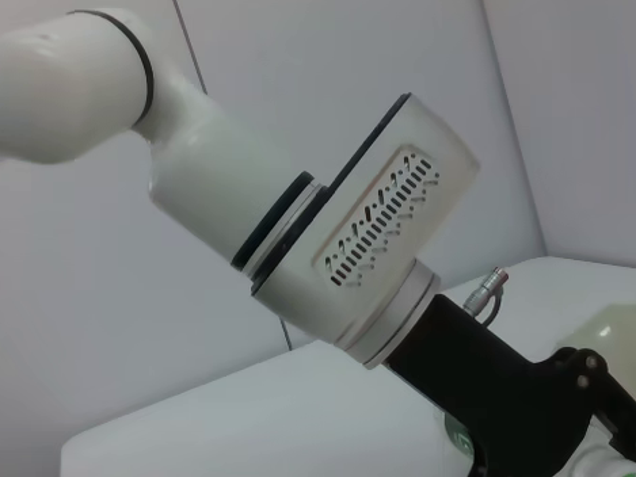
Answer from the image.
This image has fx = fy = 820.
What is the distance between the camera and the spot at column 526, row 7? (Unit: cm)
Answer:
87.1 cm
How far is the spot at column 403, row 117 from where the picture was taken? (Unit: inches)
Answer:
14.5 in
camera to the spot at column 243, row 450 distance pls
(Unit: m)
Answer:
0.669 m
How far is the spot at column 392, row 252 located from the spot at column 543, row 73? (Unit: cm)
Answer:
58.3 cm
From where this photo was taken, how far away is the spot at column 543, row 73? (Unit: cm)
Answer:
88.3 cm
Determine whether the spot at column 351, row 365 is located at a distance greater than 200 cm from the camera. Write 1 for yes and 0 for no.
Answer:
0
